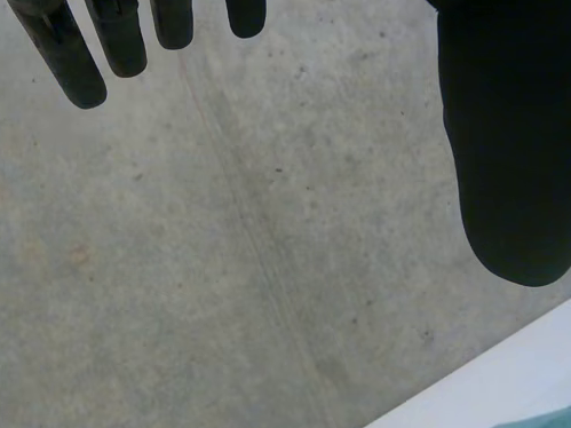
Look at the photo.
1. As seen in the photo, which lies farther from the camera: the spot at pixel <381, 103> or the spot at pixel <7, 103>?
the spot at pixel <381, 103>
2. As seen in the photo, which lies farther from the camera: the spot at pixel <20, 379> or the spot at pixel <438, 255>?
the spot at pixel <438, 255>
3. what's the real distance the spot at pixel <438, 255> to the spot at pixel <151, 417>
~53.4 cm
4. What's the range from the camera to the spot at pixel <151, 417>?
~61.7 cm
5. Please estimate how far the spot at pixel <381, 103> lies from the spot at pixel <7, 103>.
~59.6 cm
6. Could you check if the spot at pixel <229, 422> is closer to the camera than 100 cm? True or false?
true
